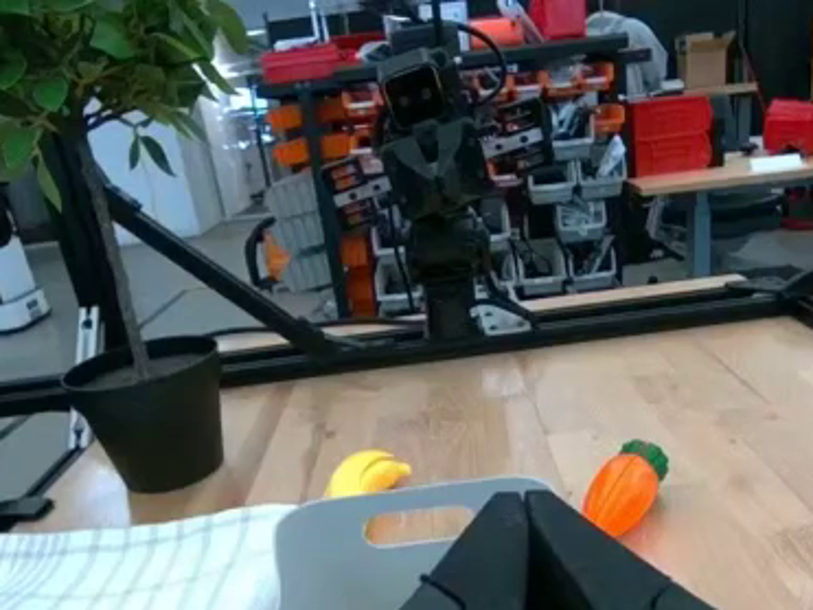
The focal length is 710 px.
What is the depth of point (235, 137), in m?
4.600
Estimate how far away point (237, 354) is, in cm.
75.3
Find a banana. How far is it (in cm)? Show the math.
Position in the image: (371, 470)
Edge pixels: (331, 477), (407, 466)
Apparent span = √((407 - 331)² + (477 - 466)²) = 77 px
Actual span ≈ 5.2 cm
Distance from the camera = focal length × actual span / apparent span = 710 × 5.2 / 77 = 47.9 cm
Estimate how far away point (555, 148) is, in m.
1.987
